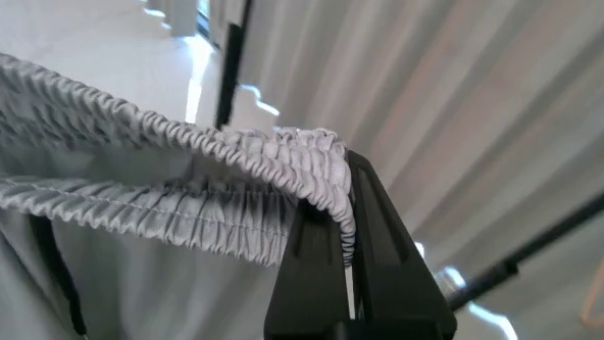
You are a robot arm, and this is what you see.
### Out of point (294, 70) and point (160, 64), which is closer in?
Point (294, 70)

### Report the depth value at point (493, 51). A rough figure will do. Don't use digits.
Three feet

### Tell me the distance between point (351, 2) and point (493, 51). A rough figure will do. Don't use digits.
Two feet

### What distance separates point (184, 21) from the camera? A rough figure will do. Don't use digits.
Six feet

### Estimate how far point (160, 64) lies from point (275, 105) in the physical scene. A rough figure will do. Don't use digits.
Two feet

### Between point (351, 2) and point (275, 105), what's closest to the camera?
Point (351, 2)

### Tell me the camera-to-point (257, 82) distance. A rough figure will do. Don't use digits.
Six feet

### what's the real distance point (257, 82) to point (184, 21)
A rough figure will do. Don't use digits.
Two feet

